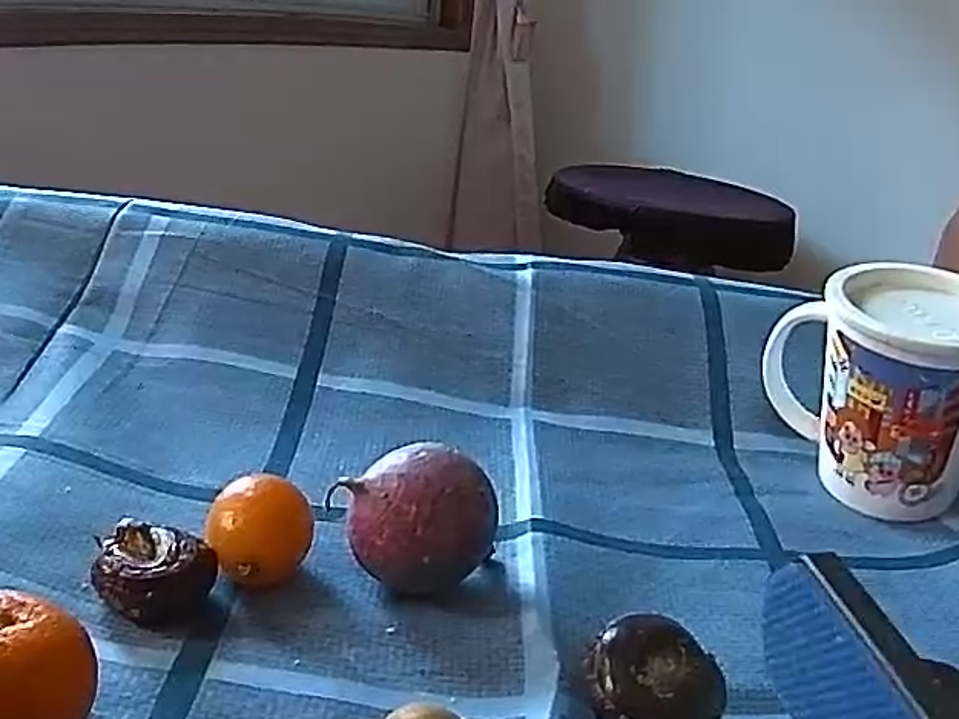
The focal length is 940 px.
- From which side of the photo should a sideways-moving cover start so that the printed mug stays visible longer than the purple-red round fruit located at x=424, y=505, left or right?
- Left
- A case fits the printed mug snugly. Would there be room to spare if the purple-red round fruit located at x=424, y=505 were put in it instead?
- Yes
- Rejecting the object shown lower in the frame, which of the purple-red round fruit located at x=424, y=505 or the printed mug would be chosen?
- The printed mug
- If the purple-red round fruit located at x=424, y=505 were tagged 'large' and the printed mug tagged 'small', would the tags be wrong?
- Yes
- Reading the objects left to right like words in a sentence, does the purple-red round fruit located at x=424, y=505 come after or before the printed mug?
- Before
